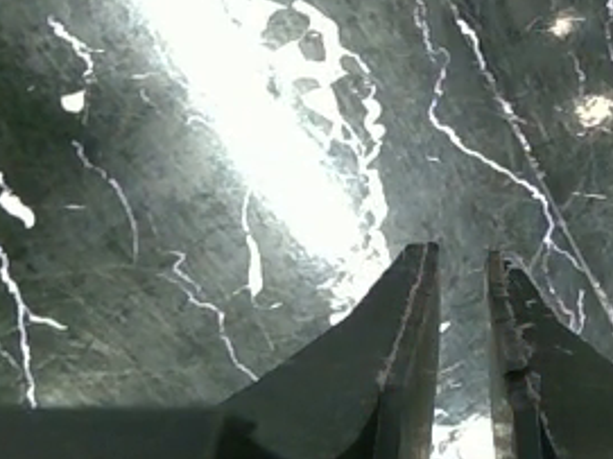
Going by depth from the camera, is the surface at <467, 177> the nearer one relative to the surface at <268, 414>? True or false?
false
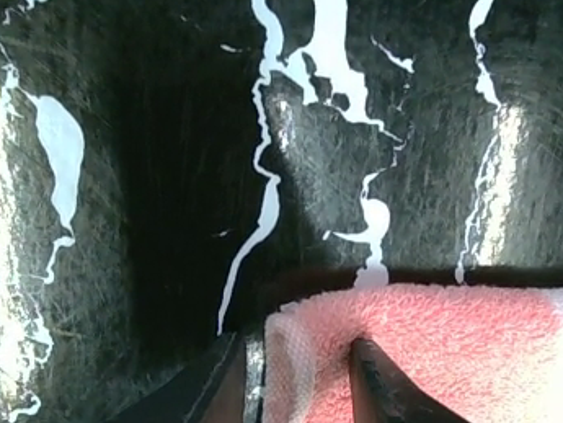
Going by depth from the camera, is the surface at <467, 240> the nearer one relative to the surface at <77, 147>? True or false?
false
